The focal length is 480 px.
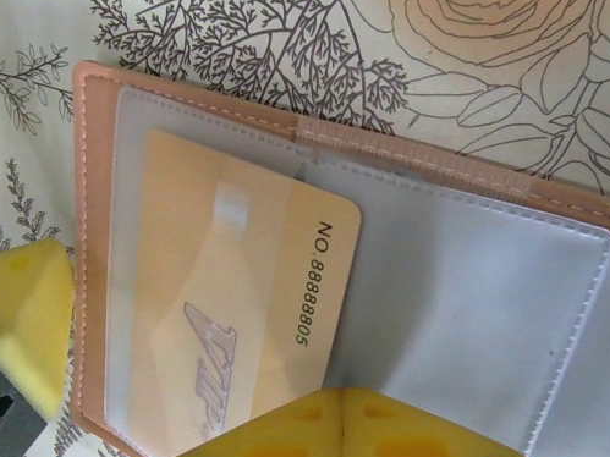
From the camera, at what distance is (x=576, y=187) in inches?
2.95

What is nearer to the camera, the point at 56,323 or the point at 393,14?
the point at 393,14

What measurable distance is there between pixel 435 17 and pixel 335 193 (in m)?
0.036

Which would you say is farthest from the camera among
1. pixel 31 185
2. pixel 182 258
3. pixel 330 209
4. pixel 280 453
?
pixel 31 185

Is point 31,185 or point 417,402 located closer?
point 417,402

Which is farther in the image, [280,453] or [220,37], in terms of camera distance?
[220,37]

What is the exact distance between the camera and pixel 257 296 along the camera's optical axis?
106 mm

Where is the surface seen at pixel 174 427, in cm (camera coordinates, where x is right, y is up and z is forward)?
(-3.5, -5.4, 13.1)

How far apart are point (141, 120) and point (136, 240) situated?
3.0 centimetres

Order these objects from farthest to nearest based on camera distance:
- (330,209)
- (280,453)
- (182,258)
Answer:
(182,258) > (330,209) > (280,453)

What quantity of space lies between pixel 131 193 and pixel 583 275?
0.101 m

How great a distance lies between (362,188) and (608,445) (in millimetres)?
63

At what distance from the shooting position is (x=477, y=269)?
82mm

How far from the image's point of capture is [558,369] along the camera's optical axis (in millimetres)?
80

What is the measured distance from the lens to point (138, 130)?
115 mm

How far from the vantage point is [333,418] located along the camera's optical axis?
0.076 meters

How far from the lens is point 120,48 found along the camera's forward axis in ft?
0.379

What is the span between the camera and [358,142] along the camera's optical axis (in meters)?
0.090

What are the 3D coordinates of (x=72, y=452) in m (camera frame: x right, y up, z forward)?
(-0.076, -0.074, 0.161)

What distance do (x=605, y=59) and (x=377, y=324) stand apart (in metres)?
0.060

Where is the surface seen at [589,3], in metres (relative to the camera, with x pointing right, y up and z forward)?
(0.043, 0.034, 0.069)

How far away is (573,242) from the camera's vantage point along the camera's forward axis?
0.244 feet

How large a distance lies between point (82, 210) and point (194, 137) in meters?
0.043
